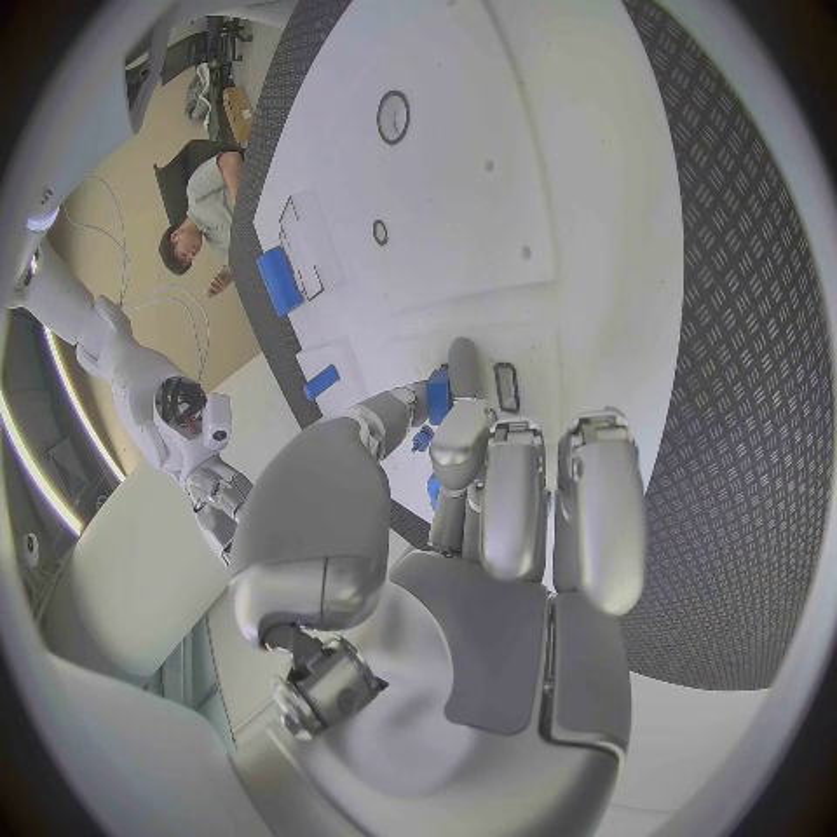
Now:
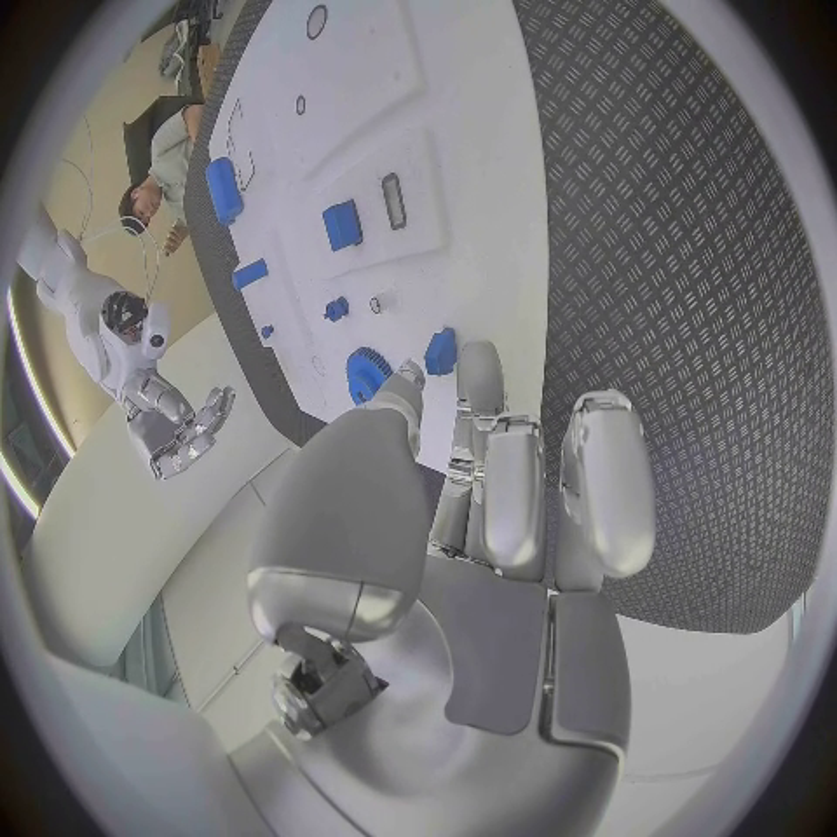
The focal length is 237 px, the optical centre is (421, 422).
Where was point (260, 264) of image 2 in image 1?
[331, 370]
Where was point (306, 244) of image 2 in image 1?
[389, 372]
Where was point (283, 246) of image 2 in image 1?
[358, 359]
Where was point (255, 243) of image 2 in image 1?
[321, 340]
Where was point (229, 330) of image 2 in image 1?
[286, 391]
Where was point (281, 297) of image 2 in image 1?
[356, 402]
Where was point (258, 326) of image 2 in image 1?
[325, 411]
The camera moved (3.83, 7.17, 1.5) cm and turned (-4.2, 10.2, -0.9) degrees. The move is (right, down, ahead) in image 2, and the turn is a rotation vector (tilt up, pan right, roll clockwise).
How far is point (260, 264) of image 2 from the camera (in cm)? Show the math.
In image 1: (331, 370)
Lens distortion: too large to triangulate
Depth by eye ≈ 18.8 cm
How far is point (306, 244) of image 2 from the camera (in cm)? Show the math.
In image 1: (389, 372)
Lens distortion: too large to triangulate
Depth by eye ≈ 16.2 cm
